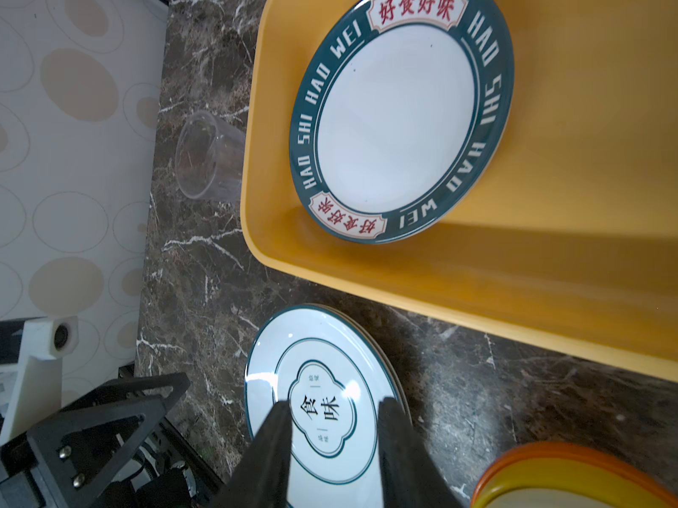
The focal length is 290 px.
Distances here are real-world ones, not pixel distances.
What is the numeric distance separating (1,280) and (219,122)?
48.9cm

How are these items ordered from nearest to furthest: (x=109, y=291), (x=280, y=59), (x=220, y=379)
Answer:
(x=280, y=59) → (x=220, y=379) → (x=109, y=291)

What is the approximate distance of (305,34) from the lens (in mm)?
279

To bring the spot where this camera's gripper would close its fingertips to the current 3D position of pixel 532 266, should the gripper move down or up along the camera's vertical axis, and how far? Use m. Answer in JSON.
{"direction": "up", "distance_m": 0.042}

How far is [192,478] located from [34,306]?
39.1cm

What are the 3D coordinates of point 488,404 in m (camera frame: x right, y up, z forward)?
(0.114, -0.108, 0.219)

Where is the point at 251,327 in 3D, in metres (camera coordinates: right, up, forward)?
(-0.115, -0.090, 0.373)

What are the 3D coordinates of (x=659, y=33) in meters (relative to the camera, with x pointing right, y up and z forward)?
(0.187, 0.121, 0.167)

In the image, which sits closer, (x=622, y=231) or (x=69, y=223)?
(x=622, y=231)

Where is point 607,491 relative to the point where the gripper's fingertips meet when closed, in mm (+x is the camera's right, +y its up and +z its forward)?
(121, -48, 33)

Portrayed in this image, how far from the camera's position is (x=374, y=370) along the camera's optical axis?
236 millimetres

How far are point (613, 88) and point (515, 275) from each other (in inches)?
4.83

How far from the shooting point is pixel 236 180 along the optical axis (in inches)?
11.28

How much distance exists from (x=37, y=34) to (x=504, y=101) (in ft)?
2.209

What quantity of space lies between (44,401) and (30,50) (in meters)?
0.522

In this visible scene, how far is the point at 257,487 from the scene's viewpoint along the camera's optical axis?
6.1cm

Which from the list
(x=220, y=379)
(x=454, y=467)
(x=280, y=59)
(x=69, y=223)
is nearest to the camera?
(x=454, y=467)

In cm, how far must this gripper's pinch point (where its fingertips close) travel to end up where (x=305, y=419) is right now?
24.4

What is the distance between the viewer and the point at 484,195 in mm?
217

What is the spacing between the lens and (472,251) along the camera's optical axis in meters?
0.221

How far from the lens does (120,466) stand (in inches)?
8.15

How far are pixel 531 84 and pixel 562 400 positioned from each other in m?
0.205

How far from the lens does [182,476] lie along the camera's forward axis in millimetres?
419

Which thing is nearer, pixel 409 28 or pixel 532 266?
pixel 532 266

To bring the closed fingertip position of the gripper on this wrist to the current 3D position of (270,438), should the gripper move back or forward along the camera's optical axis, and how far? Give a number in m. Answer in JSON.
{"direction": "back", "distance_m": 0.020}

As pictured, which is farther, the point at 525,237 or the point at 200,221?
the point at 200,221

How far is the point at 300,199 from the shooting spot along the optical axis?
0.915 ft
